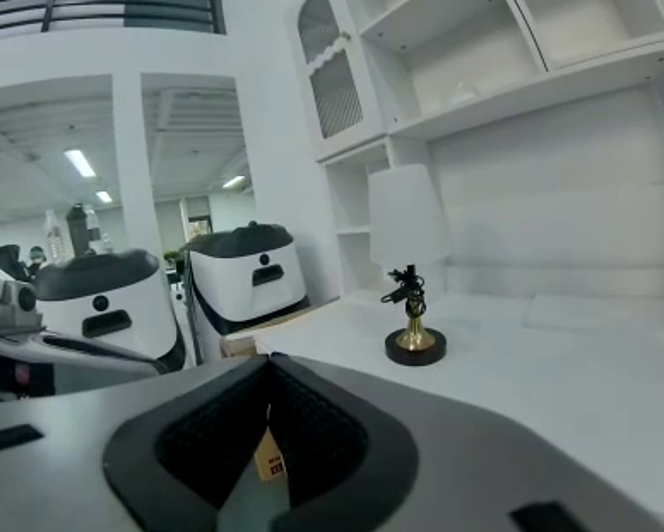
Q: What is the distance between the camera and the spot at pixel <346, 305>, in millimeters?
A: about 896 mm
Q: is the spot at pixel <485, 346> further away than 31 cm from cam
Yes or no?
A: yes
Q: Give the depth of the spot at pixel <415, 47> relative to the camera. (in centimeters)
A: about 67.5 cm
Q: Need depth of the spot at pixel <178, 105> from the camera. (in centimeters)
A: about 185.4 cm
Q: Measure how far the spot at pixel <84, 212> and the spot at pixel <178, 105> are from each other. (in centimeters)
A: about 181.2 cm
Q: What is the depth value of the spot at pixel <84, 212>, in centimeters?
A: about 71.5 cm
